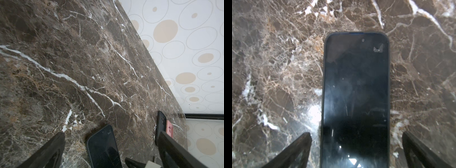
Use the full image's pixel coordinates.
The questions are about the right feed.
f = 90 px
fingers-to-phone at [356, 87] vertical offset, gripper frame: Up: 0.036 m
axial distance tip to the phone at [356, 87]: 0.031 m
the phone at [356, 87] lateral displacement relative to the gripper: Right: 0.001 m
